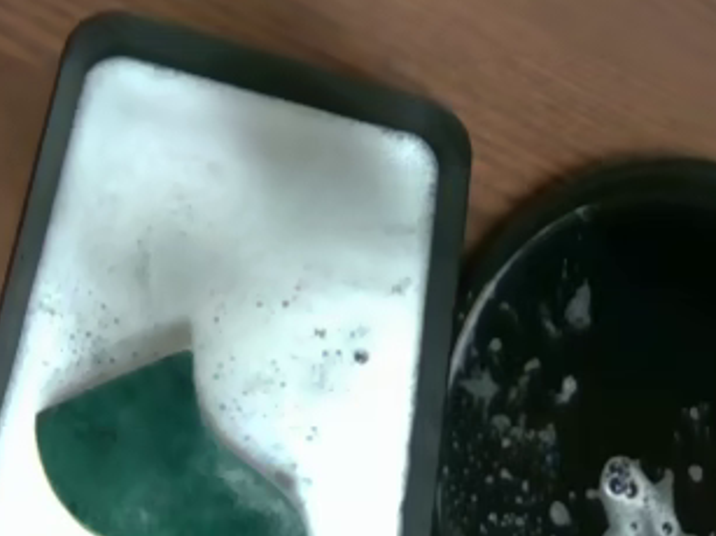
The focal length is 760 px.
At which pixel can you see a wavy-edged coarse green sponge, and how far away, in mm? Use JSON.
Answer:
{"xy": [173, 504], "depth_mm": 297}

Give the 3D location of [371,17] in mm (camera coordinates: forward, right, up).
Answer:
(421, 8, 135)

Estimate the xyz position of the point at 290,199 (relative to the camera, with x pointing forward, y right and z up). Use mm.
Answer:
(366, -32, 32)

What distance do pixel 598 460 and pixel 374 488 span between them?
126 millimetres

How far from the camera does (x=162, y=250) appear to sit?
34.2cm

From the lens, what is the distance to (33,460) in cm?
30.3

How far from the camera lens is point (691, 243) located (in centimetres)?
43.7

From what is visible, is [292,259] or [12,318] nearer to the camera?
[12,318]

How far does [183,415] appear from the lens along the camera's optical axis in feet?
1.01

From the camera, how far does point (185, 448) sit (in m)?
0.30

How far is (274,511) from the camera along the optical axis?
0.31 meters

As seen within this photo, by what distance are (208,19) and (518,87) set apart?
174mm

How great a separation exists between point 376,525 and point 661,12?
14.38 inches

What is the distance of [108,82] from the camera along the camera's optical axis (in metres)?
0.35

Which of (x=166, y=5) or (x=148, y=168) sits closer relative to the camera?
(x=148, y=168)

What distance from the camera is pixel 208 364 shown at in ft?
1.10

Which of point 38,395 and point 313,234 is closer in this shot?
point 38,395

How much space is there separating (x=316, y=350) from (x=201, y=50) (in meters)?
0.14
